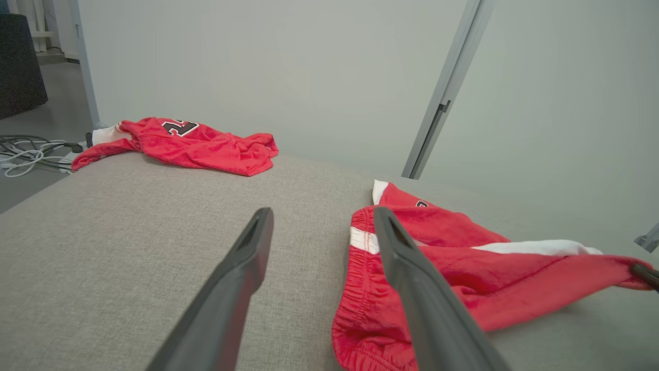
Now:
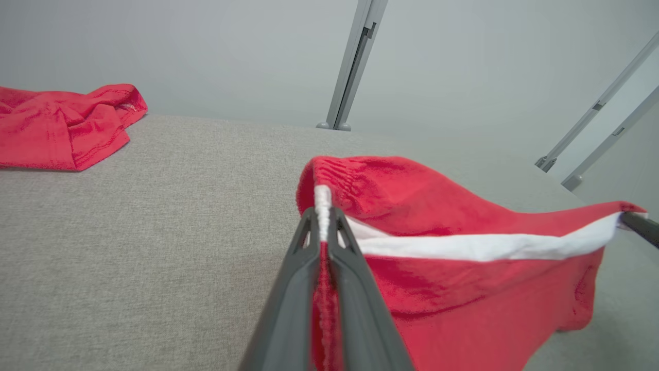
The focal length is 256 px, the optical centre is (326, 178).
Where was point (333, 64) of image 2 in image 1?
[411, 131]
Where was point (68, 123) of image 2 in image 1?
[240, 151]
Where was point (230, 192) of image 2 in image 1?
[337, 201]
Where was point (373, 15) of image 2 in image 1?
[448, 95]
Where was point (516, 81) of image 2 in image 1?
[599, 152]
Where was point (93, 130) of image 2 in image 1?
[252, 157]
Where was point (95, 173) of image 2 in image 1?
[257, 178]
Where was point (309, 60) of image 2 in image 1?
[391, 127]
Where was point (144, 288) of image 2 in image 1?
[290, 238]
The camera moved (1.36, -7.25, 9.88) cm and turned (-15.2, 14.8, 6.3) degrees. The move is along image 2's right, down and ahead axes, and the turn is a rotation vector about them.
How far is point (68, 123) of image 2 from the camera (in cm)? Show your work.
Match in image 1: (240, 151)
Lens distortion: too large to triangulate
Depth by eye: about 26.2 cm
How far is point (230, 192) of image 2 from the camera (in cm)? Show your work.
Match in image 1: (337, 201)
Lens distortion: small
Without the rotation = (337, 201) rotated by (15.2, -14.8, -6.3) degrees = (268, 134)
Disparity in y = 134 - 192 = -58 px
Pixels from centre = 134 - 178 = -44 px
Depth = (focal length * move down - pixels from centre * move ahead) / disparity = (256 * (-7.25) - (-44) * 9.88) / (-58) = (-1856 - (-434.72)) / (-58) = -1421.28 / (-58) = 24.5 cm
